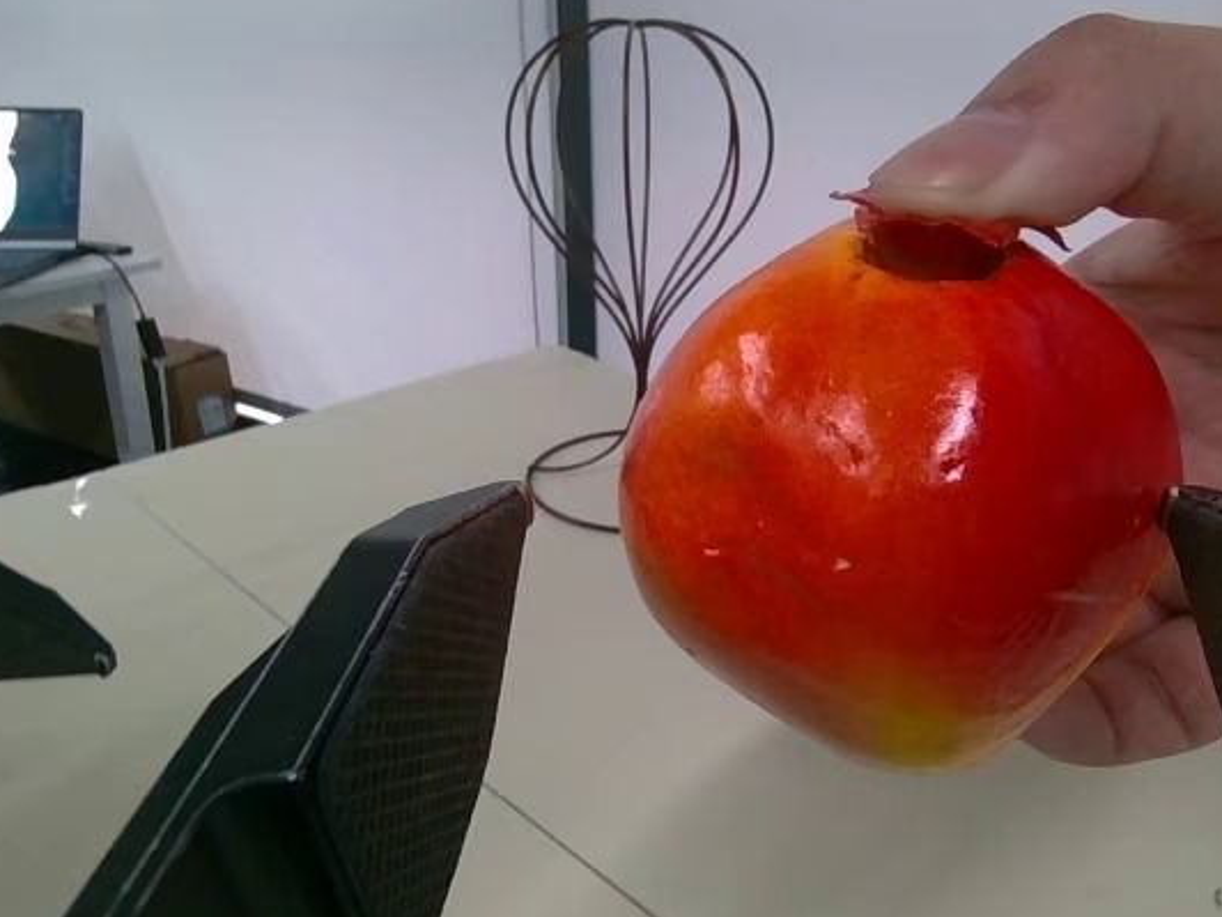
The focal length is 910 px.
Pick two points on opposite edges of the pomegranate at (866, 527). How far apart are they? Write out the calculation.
Physical size ~ 6.3 cm
Edges: (737, 686), (1070, 279)
Size in pixels = sqrt((1070 - 737)**2 + (686 - 279)**2) = 526 px
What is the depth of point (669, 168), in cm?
78.6
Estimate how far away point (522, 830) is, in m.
0.346
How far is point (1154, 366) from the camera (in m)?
0.109
